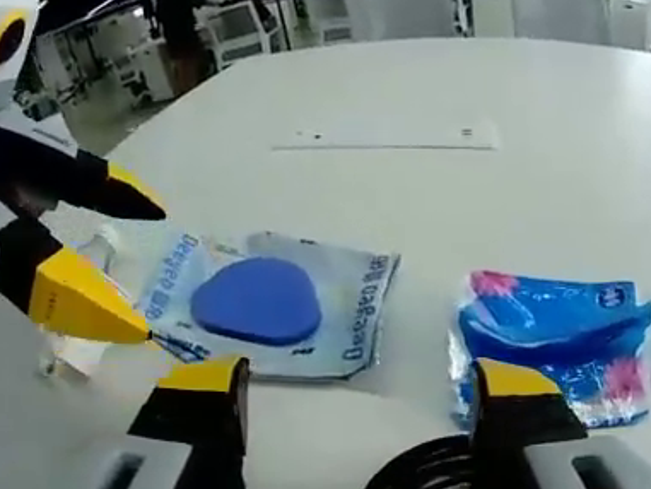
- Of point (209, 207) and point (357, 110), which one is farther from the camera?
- Point (357, 110) is further.
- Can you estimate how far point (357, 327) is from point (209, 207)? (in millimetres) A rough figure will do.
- About 254mm, straight-line.
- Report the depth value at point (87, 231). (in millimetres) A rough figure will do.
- The depth is 439mm.
